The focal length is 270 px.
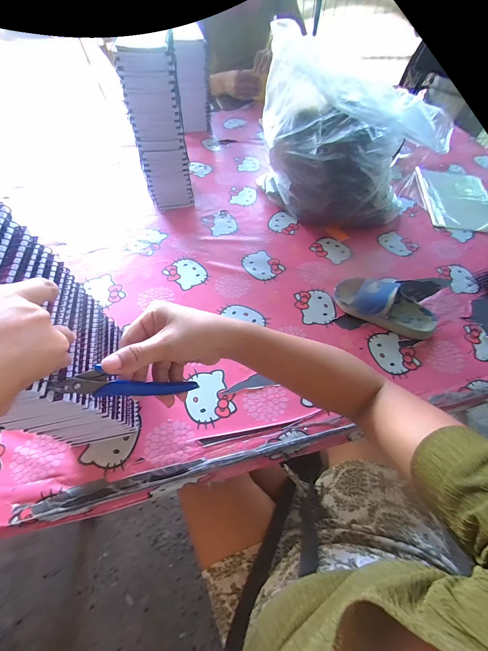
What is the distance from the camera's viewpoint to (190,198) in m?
0.66

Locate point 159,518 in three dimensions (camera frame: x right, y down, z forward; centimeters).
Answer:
(-32.5, 73.8, 102.7)

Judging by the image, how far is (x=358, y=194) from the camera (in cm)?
54.9

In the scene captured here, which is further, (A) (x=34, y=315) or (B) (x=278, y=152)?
(B) (x=278, y=152)

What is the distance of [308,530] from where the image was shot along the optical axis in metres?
0.40

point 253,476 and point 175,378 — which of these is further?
point 253,476

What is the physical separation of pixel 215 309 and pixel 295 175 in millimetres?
328

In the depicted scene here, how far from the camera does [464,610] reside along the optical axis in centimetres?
15.1

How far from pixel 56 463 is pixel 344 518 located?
441 mm

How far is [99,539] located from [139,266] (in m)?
1.05

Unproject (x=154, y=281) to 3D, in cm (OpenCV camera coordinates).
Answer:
(-17.6, -8.7, 53.1)

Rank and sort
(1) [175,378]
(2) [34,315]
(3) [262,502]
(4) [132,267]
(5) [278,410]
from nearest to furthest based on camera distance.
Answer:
(2) [34,315]
(1) [175,378]
(5) [278,410]
(3) [262,502]
(4) [132,267]

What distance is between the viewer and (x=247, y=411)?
40.4cm

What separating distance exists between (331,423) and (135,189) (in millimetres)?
740

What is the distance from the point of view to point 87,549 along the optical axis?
3.182 ft

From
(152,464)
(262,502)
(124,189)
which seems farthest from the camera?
(124,189)

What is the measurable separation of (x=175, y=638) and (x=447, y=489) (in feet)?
3.91

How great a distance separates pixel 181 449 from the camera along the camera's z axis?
0.37m

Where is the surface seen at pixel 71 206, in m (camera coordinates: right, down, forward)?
(-0.429, -0.295, 0.668)

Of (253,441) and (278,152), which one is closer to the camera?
(253,441)

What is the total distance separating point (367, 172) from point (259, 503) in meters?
0.66

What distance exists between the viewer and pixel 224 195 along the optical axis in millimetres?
695

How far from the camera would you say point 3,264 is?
0.20 meters
